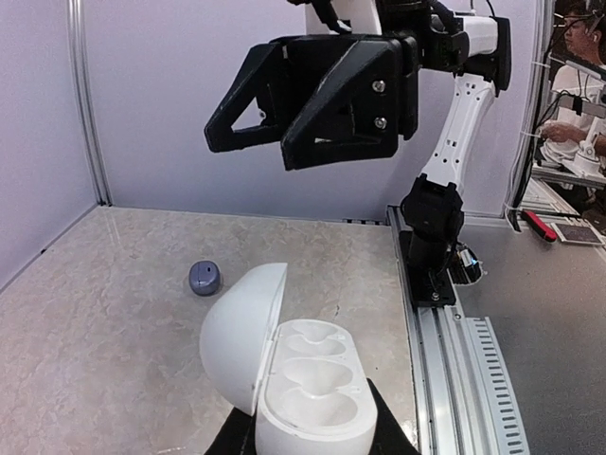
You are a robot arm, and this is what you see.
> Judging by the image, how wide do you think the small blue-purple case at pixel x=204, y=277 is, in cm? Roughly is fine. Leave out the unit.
5
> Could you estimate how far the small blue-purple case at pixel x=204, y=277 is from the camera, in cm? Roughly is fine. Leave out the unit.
48
